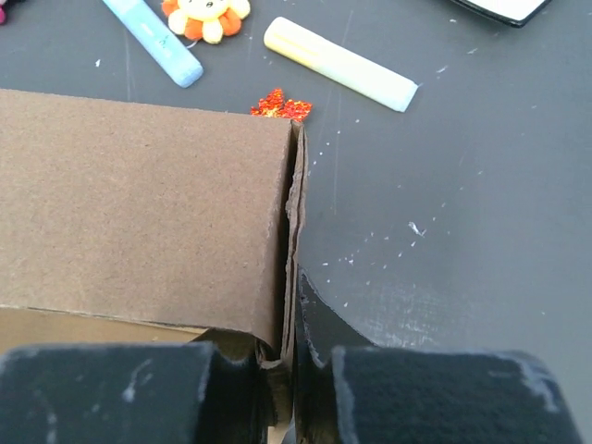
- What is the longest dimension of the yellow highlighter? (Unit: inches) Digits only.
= 4.6
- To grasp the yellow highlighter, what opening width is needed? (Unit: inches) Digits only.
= 0.9
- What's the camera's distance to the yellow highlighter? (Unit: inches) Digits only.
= 10.2
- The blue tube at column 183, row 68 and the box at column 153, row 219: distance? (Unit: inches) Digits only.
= 8.3
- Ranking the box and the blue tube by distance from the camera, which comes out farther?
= blue tube
